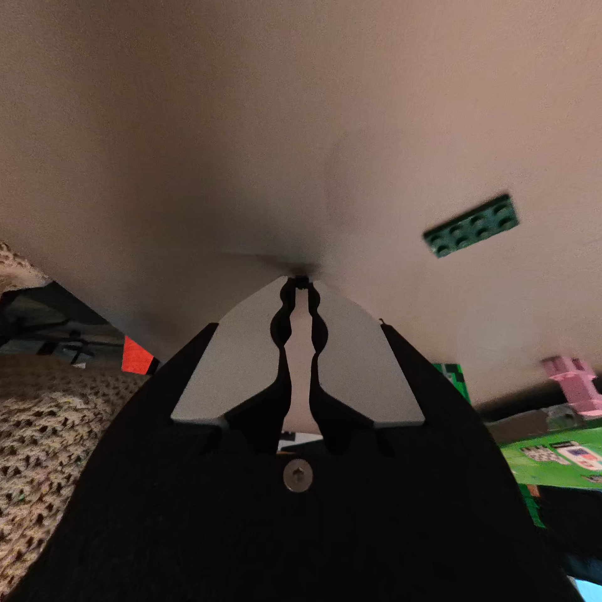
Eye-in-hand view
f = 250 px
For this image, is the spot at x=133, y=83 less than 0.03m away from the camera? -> Nope
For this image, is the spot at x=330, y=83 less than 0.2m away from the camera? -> Yep
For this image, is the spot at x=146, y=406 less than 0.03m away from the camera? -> Nope
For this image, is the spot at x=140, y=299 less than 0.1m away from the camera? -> Nope
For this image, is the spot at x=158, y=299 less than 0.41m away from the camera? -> Yep
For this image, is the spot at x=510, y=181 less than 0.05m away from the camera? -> Nope
